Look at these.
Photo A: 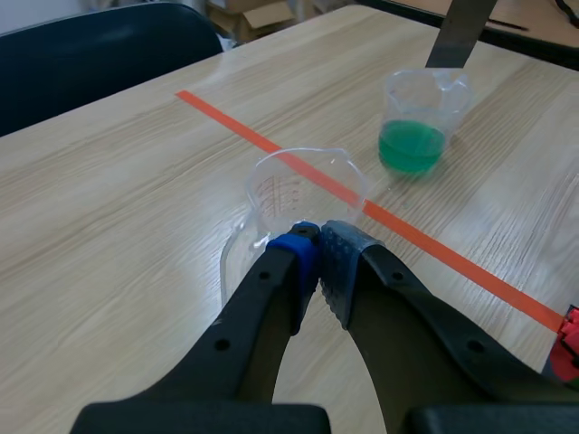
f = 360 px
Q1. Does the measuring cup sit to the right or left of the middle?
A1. right

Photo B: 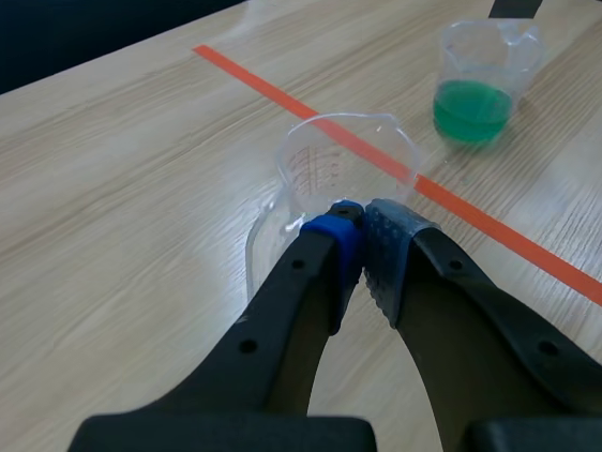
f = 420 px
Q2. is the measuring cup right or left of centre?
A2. right

